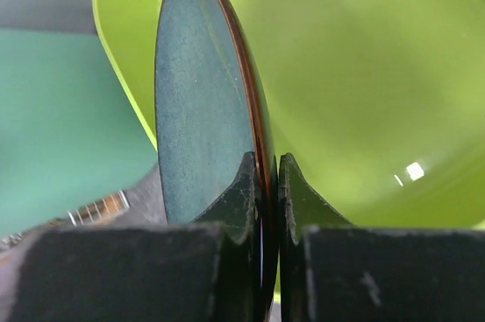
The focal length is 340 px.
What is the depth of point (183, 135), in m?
0.246
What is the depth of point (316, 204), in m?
0.091
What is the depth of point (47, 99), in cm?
32.2
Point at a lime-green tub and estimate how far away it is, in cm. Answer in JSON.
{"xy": [401, 27], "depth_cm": 24.3}
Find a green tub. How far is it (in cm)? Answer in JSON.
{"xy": [73, 145], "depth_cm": 32.6}
